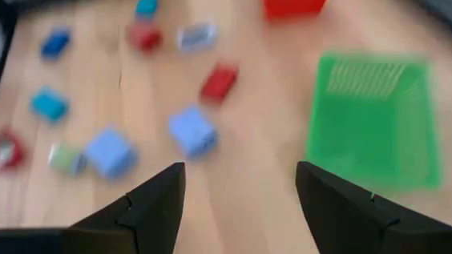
The remaining forward travel before the fingers are even with the green basket seen at (x=370, y=143) is 16.7 cm.
Relative to the end effector, the green basket seen at (x=370, y=143) falls on the right.
In this image, the depth of the red block seen at (x=219, y=82) is roughly 35.7 cm.
Relative to the end effector, the red block seen at (x=219, y=82) falls on the left.
